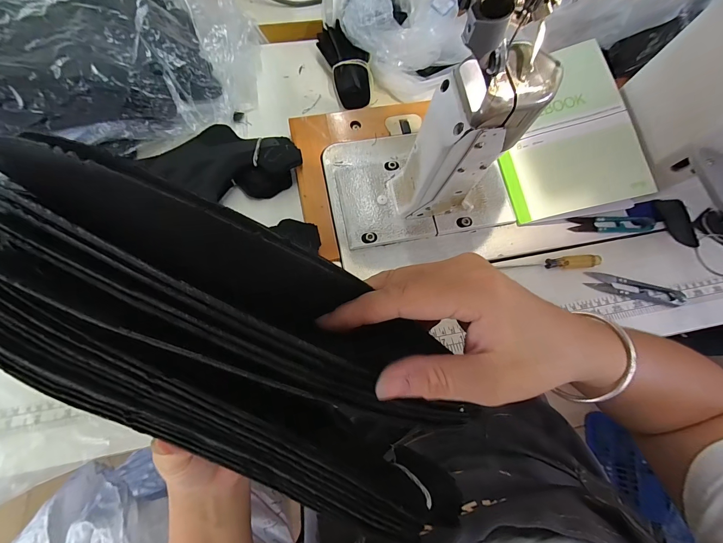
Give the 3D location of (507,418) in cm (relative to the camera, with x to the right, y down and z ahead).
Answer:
(20.7, 20.9, 45.7)

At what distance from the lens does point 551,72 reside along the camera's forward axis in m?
0.216

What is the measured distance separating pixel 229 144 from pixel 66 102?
6.39 inches

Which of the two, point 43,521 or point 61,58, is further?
point 43,521

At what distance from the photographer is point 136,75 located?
354mm

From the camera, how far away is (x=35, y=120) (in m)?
0.338

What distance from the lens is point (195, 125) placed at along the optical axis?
15.50 inches

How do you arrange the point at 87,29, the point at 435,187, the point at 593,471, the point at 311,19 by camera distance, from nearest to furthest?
the point at 435,187 → the point at 87,29 → the point at 593,471 → the point at 311,19

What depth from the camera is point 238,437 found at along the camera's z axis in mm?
135

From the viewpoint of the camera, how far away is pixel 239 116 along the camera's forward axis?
1.419 feet

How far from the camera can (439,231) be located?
368 mm

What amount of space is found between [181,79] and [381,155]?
252mm

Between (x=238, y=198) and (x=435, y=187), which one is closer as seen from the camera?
(x=435, y=187)

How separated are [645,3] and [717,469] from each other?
0.482 metres

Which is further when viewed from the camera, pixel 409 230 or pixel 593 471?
pixel 593 471

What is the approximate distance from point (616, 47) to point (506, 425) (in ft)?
1.788

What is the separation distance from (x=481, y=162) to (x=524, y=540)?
0.277 metres

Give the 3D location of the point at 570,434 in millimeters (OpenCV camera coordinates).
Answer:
(287, 223, 442)

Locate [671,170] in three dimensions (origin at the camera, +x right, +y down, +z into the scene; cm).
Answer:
(33.6, -10.9, 35.0)

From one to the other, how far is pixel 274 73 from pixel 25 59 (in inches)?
10.53

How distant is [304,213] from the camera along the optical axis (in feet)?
1.247

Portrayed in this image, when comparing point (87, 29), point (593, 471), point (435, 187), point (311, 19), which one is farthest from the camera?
point (311, 19)

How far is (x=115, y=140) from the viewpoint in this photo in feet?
1.267
